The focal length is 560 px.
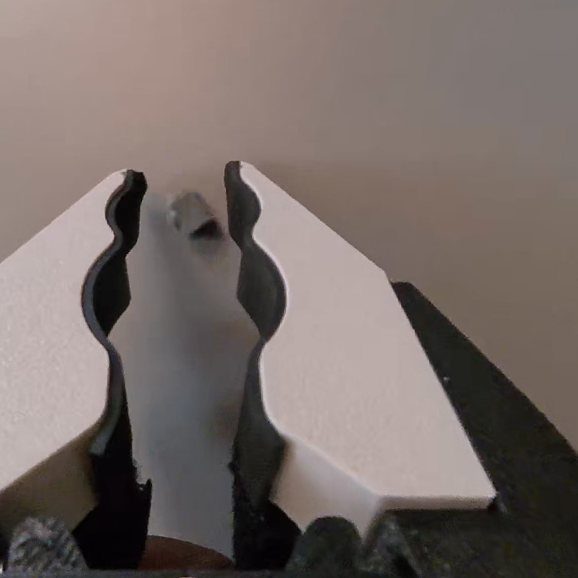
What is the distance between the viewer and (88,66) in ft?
0.512

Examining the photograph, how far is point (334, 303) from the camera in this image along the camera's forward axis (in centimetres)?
9.4

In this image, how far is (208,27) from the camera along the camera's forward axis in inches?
6.17

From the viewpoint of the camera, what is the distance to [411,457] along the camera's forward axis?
7.4 centimetres

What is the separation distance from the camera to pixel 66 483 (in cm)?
6.7

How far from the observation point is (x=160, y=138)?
6.03 inches

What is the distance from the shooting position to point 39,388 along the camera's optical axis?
0.073 meters

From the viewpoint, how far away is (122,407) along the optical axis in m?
0.075

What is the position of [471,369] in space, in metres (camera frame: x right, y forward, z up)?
(0.024, 0.087, -0.010)

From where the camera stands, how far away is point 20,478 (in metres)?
0.063
